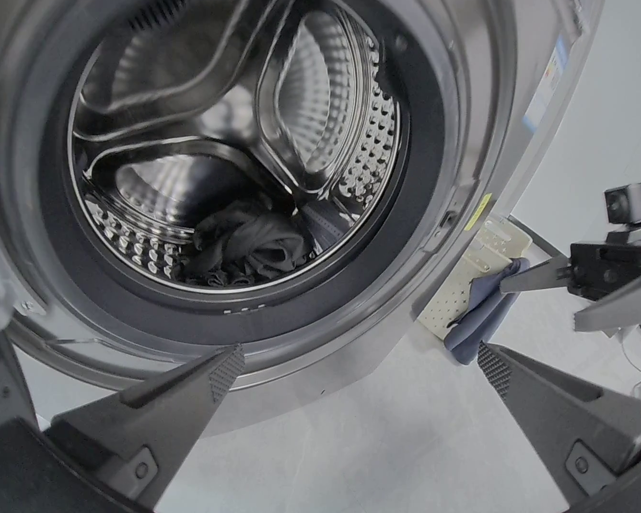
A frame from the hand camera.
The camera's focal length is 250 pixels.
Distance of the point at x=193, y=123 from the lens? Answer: ~12.8 in
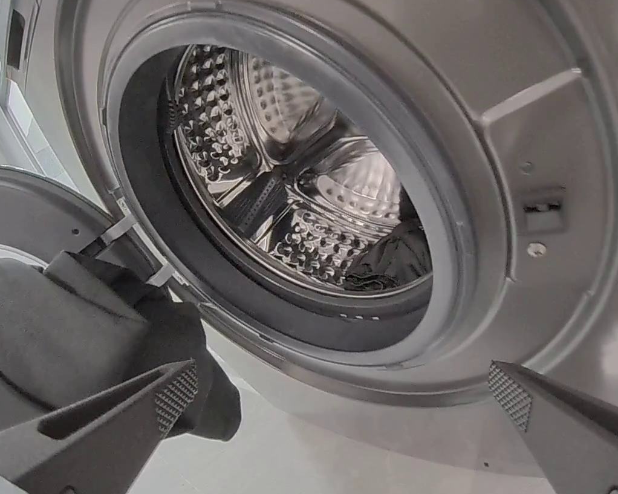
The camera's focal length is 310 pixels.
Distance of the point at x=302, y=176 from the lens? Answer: ~22.9 in
